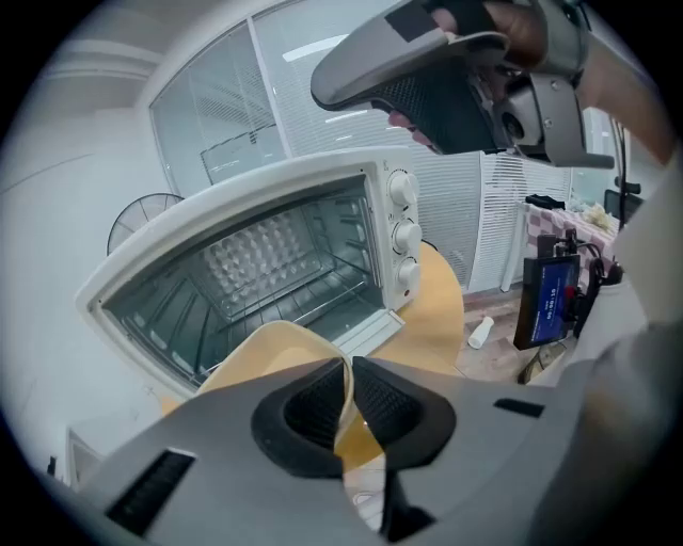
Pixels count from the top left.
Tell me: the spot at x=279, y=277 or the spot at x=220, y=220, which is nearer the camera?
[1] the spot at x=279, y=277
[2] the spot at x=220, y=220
[2]
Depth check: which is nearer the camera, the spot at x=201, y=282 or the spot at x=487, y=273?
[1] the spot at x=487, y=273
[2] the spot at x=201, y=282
[2]
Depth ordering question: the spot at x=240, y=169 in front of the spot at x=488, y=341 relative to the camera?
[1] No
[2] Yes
[2]
